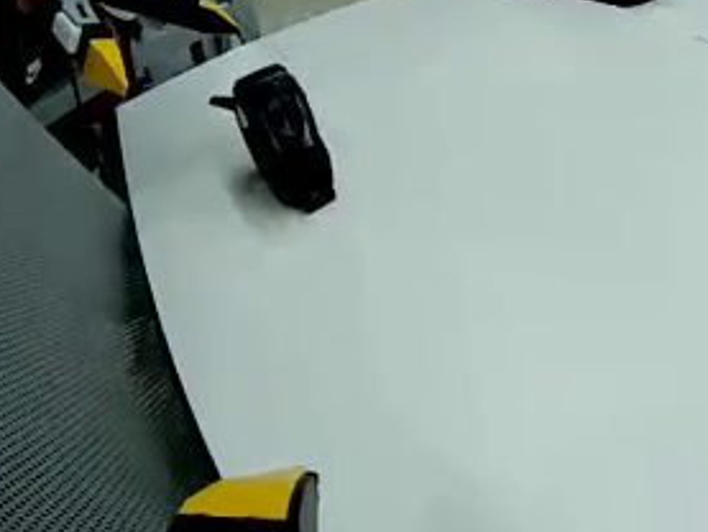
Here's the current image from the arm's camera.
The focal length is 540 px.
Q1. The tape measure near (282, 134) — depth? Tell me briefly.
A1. The estimated depth of the tape measure near (282, 134) from the camera is 0.358 m.

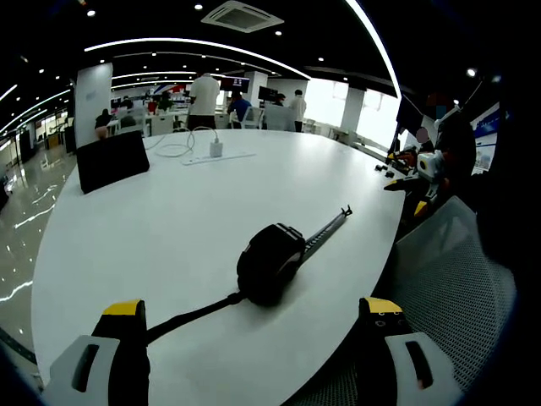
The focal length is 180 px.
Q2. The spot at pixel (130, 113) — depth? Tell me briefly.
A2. The estimated depth of the spot at pixel (130, 113) from the camera is 1.918 m.

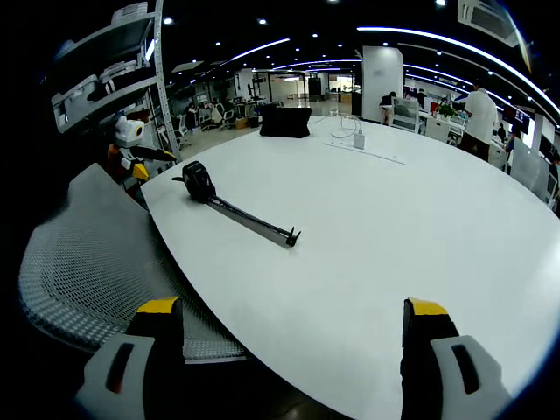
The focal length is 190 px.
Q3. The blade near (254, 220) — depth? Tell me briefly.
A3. The estimated depth of the blade near (254, 220) from the camera is 0.309 m.

